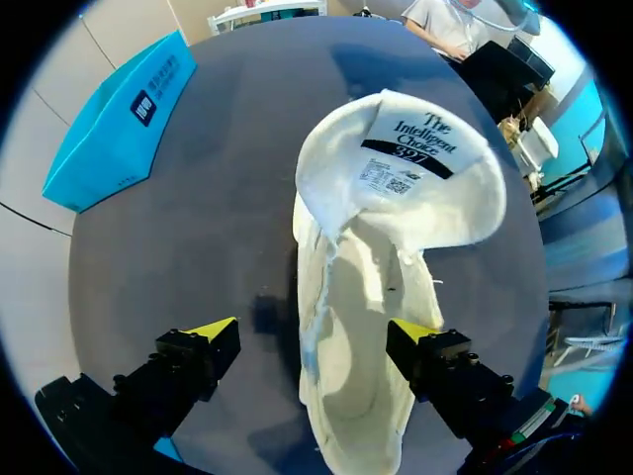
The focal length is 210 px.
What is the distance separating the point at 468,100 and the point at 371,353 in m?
0.483

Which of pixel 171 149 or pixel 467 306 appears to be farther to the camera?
pixel 171 149

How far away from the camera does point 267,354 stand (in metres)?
0.185

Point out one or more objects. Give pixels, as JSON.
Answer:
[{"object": "shoe", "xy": [346, 397]}]

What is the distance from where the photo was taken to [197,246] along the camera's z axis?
21.3 centimetres

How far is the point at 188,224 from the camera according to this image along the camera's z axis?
22.0 centimetres

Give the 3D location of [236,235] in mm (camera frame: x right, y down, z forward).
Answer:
(-84, -8, 215)

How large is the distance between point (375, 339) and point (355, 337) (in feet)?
0.063

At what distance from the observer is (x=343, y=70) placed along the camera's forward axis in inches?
11.03

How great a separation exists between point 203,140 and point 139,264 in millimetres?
200

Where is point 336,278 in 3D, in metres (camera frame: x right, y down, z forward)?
(0.021, 0.034, 0.196)

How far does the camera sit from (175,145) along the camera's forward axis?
25.3 centimetres

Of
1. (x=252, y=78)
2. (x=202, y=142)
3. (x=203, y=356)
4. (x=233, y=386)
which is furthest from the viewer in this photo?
(x=252, y=78)

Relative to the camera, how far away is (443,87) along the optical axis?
0.891 feet

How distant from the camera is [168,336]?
6.4cm

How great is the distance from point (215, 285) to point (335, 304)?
12.7cm

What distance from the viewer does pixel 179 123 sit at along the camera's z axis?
267 millimetres

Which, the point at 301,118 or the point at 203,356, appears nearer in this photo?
the point at 203,356
